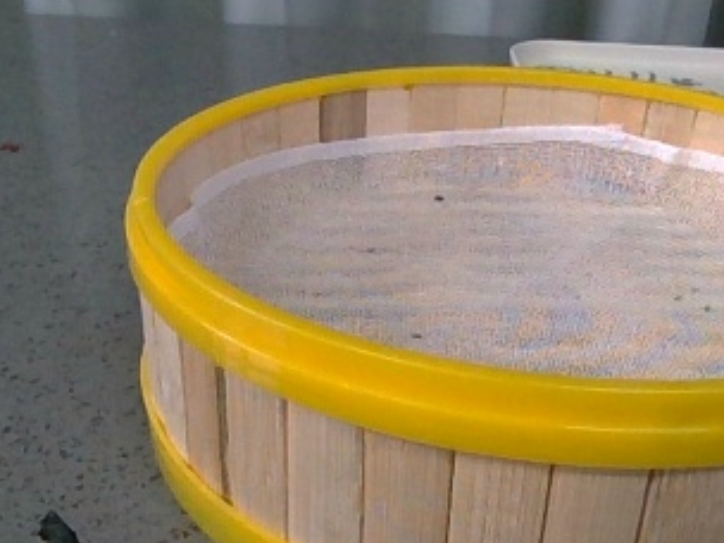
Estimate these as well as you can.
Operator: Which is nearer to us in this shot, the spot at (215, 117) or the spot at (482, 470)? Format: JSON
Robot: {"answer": "spot at (482, 470)"}
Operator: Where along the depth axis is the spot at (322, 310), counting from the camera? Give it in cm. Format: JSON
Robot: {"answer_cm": 25.9}
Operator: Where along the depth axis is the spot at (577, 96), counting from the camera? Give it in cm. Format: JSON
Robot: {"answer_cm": 35.1}
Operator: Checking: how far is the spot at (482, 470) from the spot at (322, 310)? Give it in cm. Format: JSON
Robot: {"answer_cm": 10.2}
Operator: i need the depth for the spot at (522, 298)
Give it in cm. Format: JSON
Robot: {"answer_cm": 27.2}
